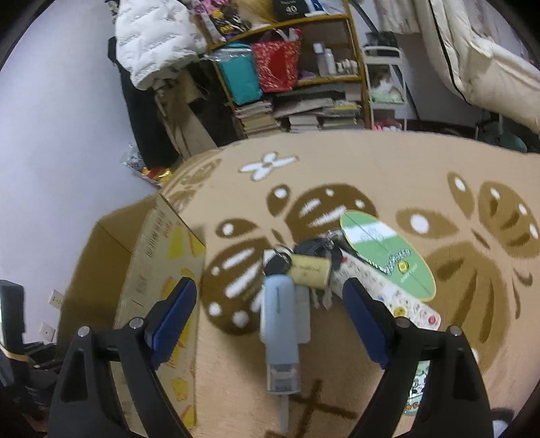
(1) Width across the brass padlock, please. Roughly is fine.
Solution: 0.04 metres
(2) Camera distance of the patterned white strip? Roughly is fine.
Solution: 0.16 metres
(3) What's the z-distance of the green oval card from the camera? Roughly is fine.
Solution: 0.19 metres
